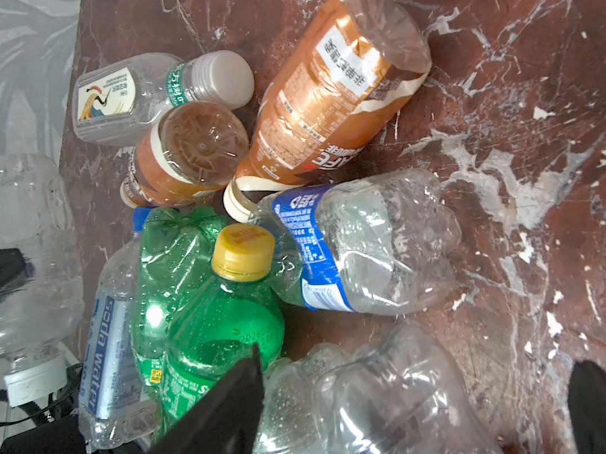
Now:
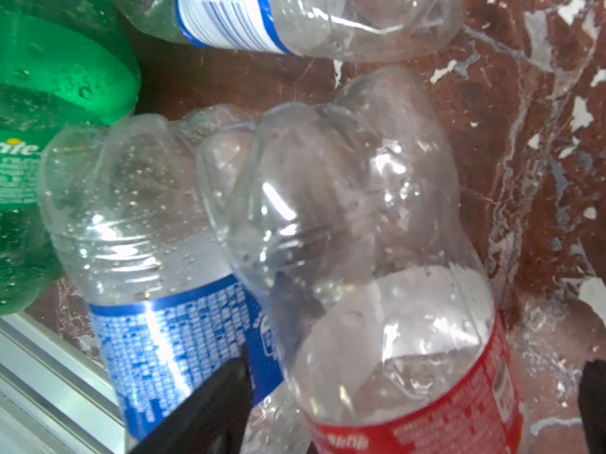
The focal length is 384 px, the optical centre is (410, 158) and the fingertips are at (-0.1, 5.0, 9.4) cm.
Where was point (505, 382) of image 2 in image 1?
out of view
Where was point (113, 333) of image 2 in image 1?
out of view
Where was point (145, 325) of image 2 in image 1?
out of view
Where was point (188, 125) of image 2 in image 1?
[309, 364]
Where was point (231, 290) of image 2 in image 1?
out of view
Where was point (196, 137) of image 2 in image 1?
[313, 373]
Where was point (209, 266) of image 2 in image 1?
out of view
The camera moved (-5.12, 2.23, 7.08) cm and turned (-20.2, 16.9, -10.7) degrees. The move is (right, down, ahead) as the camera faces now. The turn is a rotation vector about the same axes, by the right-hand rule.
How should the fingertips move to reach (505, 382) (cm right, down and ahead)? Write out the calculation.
In image 1: out of view, so can't triangulate
Depth ≈ 10.0 cm
Right of the camera ≈ 2.5 cm
Down from the camera ≈ 5.5 cm
From the fingertips = (right, down, depth) - fingertips = (2.5, 5.5, 10.0) - (-0.1, 5.0, 9.4) = (2.6, 0.5, 0.6) cm
Is that point where the fingertips would close? maybe
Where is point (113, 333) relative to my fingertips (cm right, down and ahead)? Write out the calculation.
In image 1: out of view, so can't triangulate
Depth ≈ 10.6 cm
Right of the camera ≈ -8.2 cm
Down from the camera ≈ 4.5 cm
From the fingertips = (right, down, depth) - fingertips = (-8.2, 4.5, 10.6) - (-0.1, 5.0, 9.4) = (-8.1, -0.5, 1.2) cm
Is that point where the fingertips would close? no
